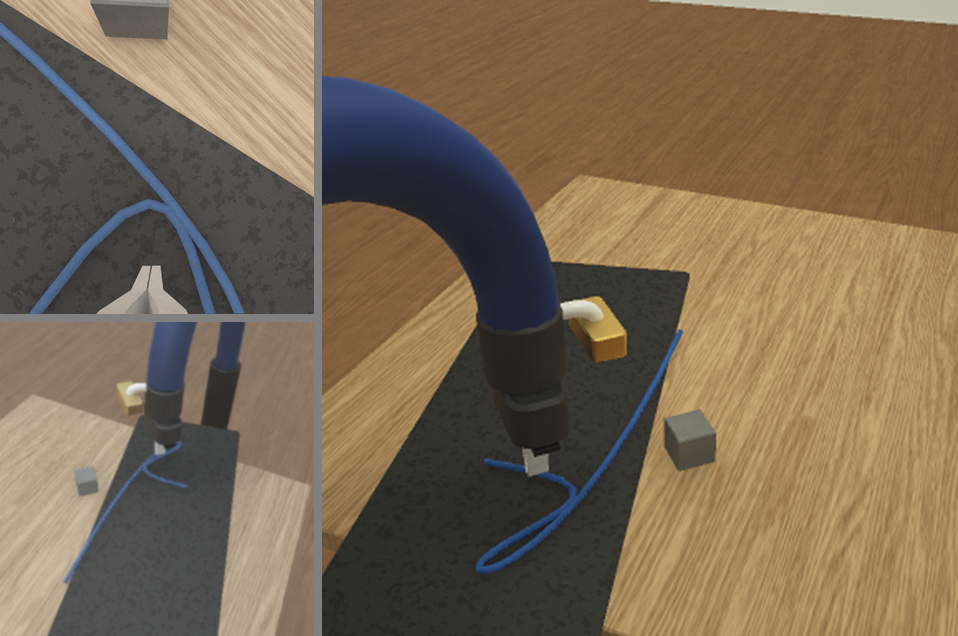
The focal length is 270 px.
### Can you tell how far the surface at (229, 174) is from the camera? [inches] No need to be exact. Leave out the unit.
7

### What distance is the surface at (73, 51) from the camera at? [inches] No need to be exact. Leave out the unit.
7

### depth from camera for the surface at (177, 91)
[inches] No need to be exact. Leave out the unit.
7

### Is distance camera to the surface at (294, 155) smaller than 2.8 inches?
No.

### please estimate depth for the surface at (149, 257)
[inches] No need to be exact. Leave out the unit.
7

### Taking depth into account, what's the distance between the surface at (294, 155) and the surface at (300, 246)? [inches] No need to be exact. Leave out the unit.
2

